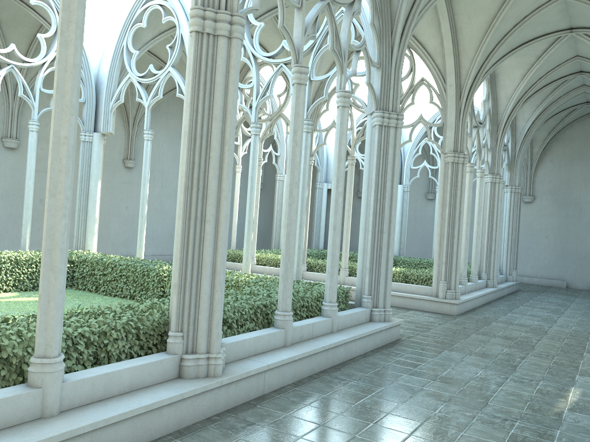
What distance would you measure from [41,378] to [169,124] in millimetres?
18830

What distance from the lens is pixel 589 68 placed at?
16.6 metres

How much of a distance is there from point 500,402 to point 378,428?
6.45 ft

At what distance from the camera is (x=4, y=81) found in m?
15.8

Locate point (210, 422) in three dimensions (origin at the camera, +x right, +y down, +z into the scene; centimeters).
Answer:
(-81, 194, 490)

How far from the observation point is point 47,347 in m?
3.92

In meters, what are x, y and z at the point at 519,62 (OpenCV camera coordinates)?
(6.79, -4.79, 15.42)

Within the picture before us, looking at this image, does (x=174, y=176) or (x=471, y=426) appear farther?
(x=174, y=176)

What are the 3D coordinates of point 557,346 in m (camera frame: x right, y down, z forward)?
(4.95, 2.37, 9.63)

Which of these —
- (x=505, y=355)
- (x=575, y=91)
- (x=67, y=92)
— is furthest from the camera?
(x=575, y=91)

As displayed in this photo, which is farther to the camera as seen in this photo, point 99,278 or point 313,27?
point 99,278

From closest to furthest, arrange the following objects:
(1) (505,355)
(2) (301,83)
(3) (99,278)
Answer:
(2) (301,83), (1) (505,355), (3) (99,278)

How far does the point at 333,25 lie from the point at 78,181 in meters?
8.89

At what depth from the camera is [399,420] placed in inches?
208

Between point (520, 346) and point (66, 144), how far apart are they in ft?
28.3

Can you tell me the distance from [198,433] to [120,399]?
30.8 inches

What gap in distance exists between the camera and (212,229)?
17.0ft

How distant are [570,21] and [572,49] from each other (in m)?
2.11

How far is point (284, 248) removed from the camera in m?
6.72

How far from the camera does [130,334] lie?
509 centimetres

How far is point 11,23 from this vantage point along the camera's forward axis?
48.5ft

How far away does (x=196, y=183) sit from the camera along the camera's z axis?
5142mm

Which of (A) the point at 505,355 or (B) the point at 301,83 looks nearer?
(B) the point at 301,83
